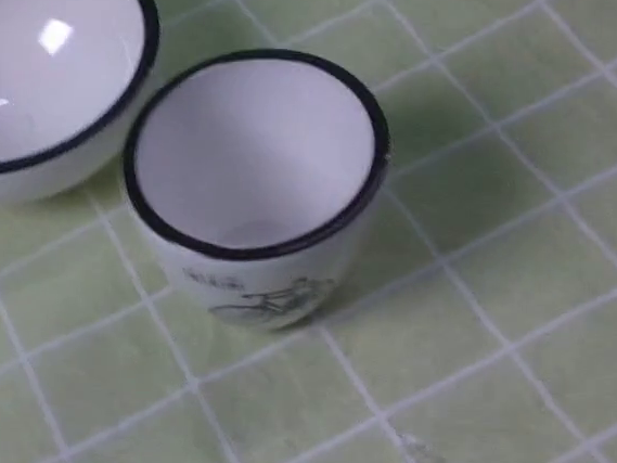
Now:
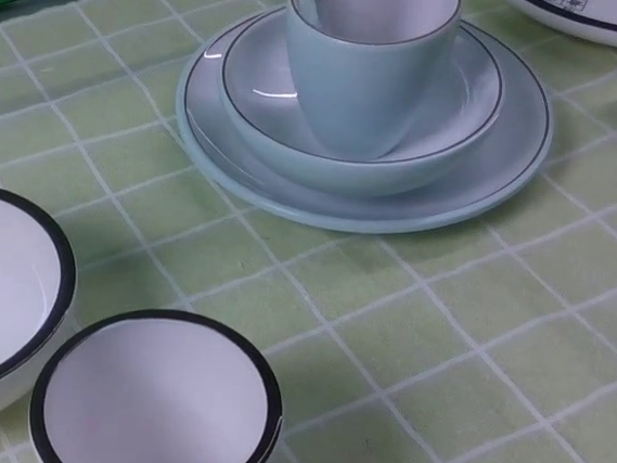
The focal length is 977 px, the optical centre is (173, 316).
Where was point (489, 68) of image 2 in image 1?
out of view
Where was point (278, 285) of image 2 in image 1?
[374, 21]
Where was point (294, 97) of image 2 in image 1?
out of view
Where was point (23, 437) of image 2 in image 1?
[116, 201]
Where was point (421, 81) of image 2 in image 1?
out of view
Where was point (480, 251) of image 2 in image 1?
out of view
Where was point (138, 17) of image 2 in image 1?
out of view
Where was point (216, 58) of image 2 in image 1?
out of view
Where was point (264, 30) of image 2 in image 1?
out of view
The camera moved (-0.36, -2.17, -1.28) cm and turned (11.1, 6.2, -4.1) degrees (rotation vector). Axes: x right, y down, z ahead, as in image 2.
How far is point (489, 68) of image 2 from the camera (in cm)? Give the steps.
Same point in image 1: out of view, so can't triangulate
Estimated depth: about 44.1 cm
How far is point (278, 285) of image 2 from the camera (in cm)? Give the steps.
Same point in image 1: (374, 21)
Lens distortion: small
Without the rotation = (374, 21) rotated by (-11.1, -6.2, 4.1) degrees = (273, 232)
Disparity in y = 232 - 285 = -53 px
Pixels from centre = 232 - 316 = -84 px
Depth = (focal length * move down - pixels from centre * move ahead) / disparity = (977 * (-2.17) - (-84) * (-1.28)) / (-53) = (-2120.09 - 107.52) / (-53) = -2227.61 / (-53) = 42.0 cm
